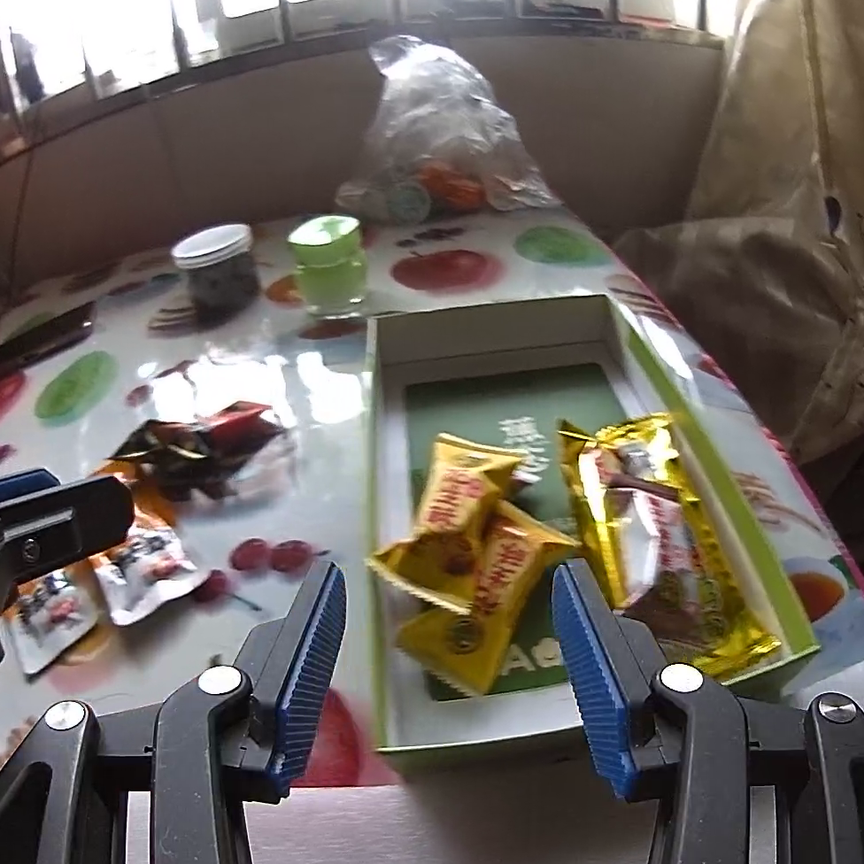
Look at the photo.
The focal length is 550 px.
Prompt: Suppose a straight sweep across the picture passes the green-lidded jar and then the phone. Does it end on the left or right side?
Response: left

Prompt: Along the camera's left-right direction, which way would the phone have to move to get farther from the green-lidded jar: right or left?
Response: left

